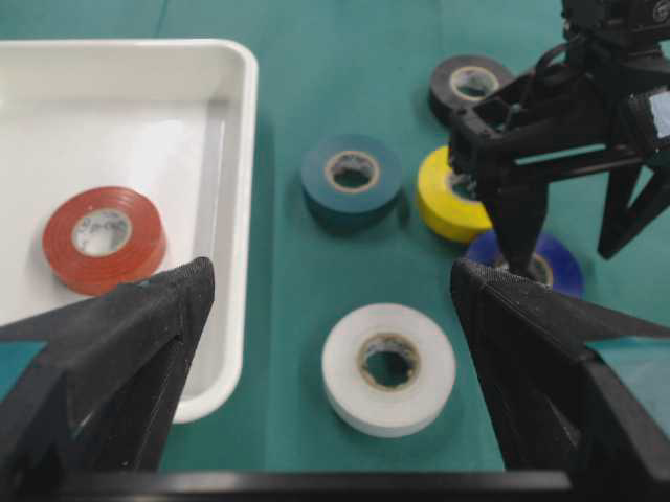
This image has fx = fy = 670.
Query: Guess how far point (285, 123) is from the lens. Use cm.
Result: 51.4 centimeters
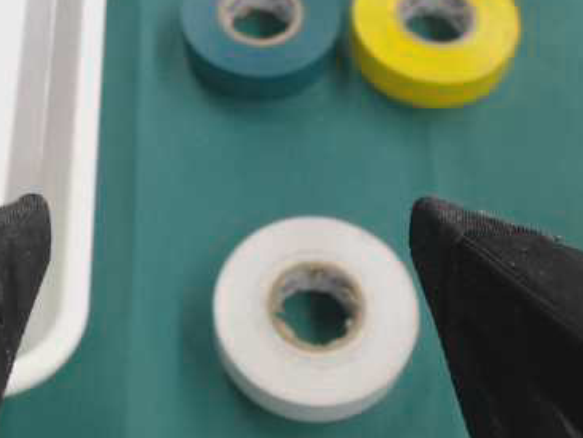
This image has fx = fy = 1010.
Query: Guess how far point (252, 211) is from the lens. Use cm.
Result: 42.9 centimeters
